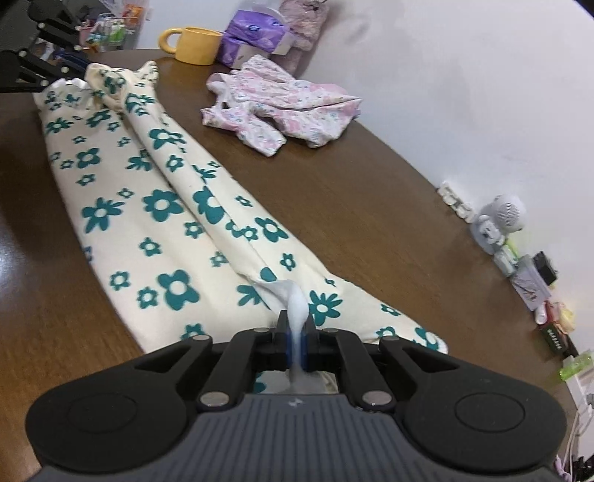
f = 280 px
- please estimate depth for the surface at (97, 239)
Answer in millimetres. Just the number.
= 150
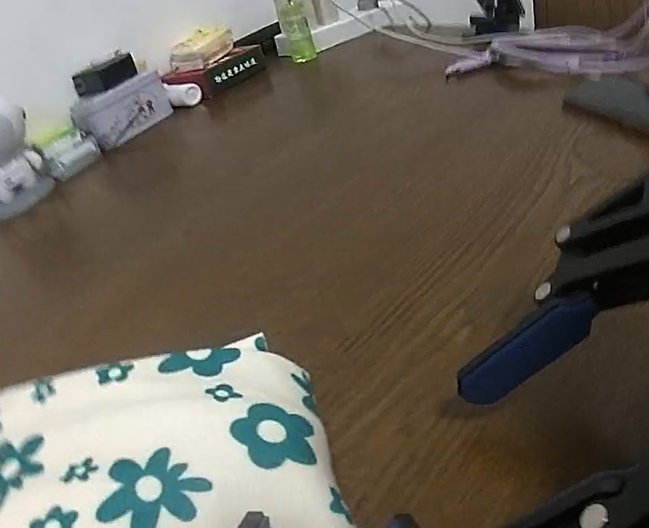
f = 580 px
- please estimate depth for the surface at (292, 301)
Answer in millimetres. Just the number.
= 296
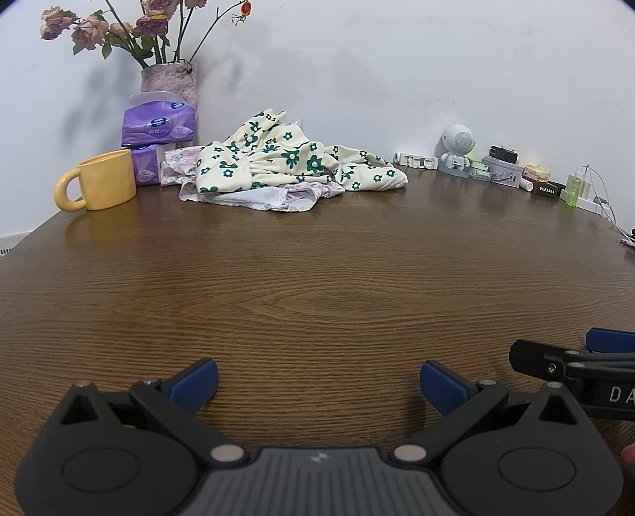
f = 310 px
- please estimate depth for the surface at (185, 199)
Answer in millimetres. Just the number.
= 411
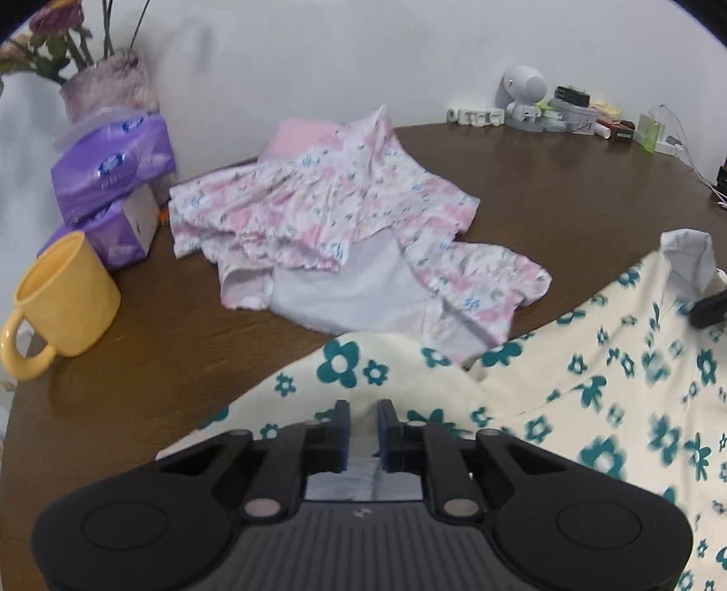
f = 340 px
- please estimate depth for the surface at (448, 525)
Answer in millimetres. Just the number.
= 56
